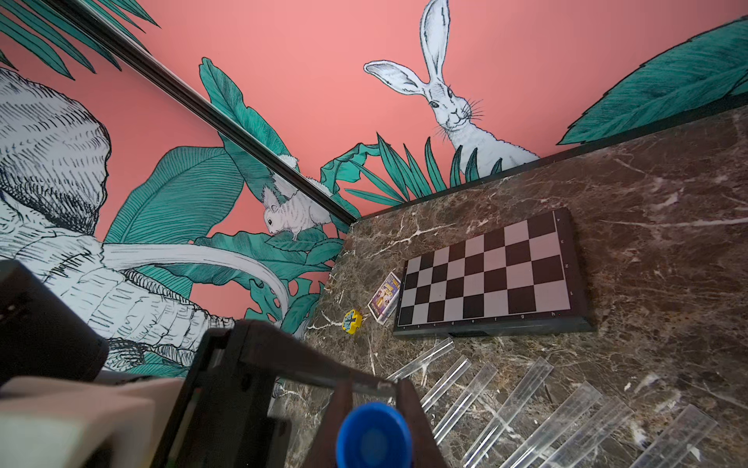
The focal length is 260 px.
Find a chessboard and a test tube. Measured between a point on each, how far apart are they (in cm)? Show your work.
Chessboard: at (500, 283), depth: about 35.3 cm
Test tube: at (487, 373), depth: about 33.7 cm
Difference in the image plane: about 10.7 cm
Depth difference = 35.3 - 33.7 = 1.6 cm
Distance = sqrt(difference in the image plane^2 + depth difference^2) = sqrt(10.7^2 + 1.6^2) = 10.8 cm
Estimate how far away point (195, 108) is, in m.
0.70
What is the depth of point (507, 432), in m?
0.29
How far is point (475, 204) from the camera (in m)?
0.50
